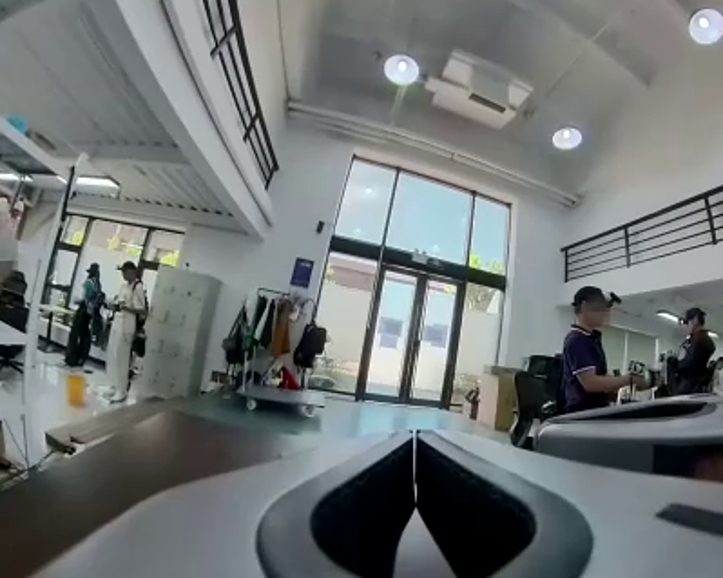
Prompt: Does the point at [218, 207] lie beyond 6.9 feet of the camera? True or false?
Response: True

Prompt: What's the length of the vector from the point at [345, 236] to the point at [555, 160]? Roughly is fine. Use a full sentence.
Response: Taking depth into account, the point at [345, 236] and the point at [555, 160] are 17 feet apart.

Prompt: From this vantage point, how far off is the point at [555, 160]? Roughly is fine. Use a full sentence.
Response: Relative to the camera, the point at [555, 160] sits at a depth of 17 feet.

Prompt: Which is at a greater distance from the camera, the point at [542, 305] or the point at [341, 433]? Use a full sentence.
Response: Of the point at [542, 305] and the point at [341, 433], the more distant from the viewpoint is the point at [542, 305].

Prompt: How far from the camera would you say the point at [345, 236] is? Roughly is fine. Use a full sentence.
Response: In this image, the depth of the point at [345, 236] is roughly 16 feet.

